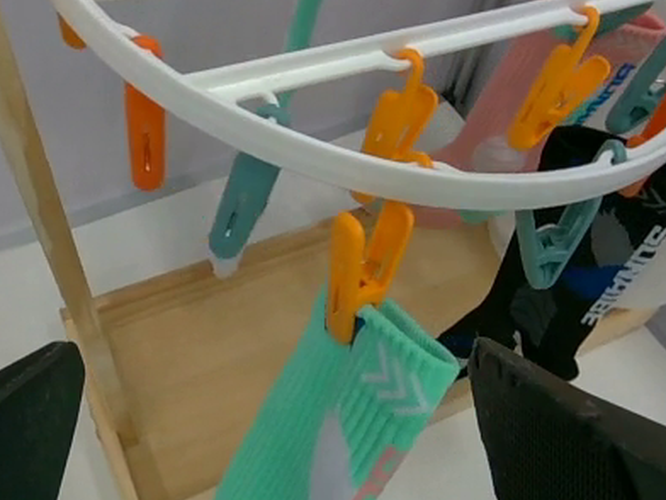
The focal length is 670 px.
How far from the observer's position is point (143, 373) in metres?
0.650

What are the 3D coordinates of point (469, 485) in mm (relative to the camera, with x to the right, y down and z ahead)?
(128, 222, 633)

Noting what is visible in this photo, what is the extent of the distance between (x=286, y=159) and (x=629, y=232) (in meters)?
0.237

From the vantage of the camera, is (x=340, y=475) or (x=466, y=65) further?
(x=466, y=65)

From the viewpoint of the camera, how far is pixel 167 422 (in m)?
0.624

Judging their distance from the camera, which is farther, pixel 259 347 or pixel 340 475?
pixel 259 347

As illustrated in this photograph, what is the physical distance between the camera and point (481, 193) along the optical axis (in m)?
0.226

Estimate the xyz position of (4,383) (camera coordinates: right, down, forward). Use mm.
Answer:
(-58, 23, 110)

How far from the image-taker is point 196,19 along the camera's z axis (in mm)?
657

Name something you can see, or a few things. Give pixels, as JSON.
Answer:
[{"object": "orange clip", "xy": [367, 262]}, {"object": "black sock", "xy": [580, 271]}, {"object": "pink sock", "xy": [493, 119]}]

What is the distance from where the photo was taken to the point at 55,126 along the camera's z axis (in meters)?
0.662

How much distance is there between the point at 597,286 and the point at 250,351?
374 millimetres

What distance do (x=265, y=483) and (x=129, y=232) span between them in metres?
0.530

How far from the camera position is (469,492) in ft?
2.063

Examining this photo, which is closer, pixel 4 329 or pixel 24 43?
pixel 24 43

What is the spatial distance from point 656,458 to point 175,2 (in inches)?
24.91

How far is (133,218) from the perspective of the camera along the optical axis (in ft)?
2.501

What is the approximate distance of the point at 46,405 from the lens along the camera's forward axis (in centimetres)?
12.3
